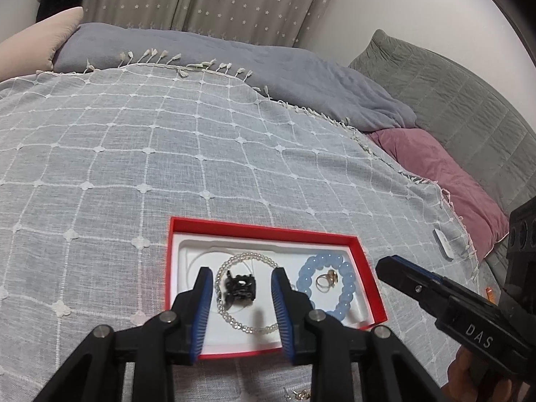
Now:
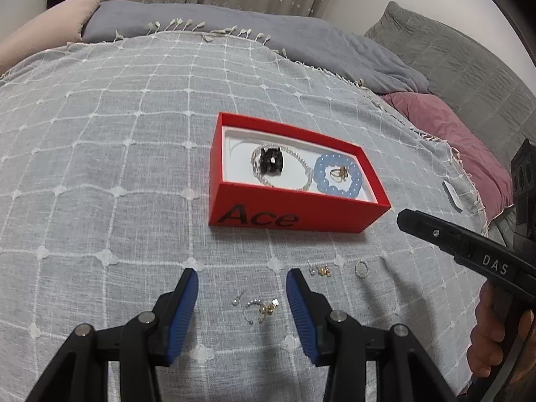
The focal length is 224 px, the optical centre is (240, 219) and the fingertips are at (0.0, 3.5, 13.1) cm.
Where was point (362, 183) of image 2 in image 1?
[355, 289]
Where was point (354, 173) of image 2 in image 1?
[346, 275]
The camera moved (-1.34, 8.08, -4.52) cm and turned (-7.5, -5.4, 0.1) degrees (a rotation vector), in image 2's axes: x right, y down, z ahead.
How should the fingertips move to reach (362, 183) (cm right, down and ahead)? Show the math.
Match in image 1: (355, 289)
Lens distortion: too large to triangulate
Depth ~ 22.4 cm
Right of the camera ~ 13.8 cm
Down from the camera ~ -4.0 cm
From the fingertips = (right, down, depth) - fingertips = (13.8, -4.0, 22.4) - (0.0, 3.5, 13.1) = (13.8, -7.5, 9.3) cm
Between the fingers? no
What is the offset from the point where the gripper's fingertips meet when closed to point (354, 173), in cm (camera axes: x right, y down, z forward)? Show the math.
Match in image 1: (346, 275)
Lens distortion: too large to triangulate
Depth ~ 22.7 cm
Right of the camera ~ 12.9 cm
Down from the camera ~ -5.2 cm
From the fingertips = (right, down, depth) - fingertips = (12.9, -5.2, 22.7) - (0.0, 3.5, 13.1) = (12.9, -8.7, 9.6) cm
Between the fingers? no
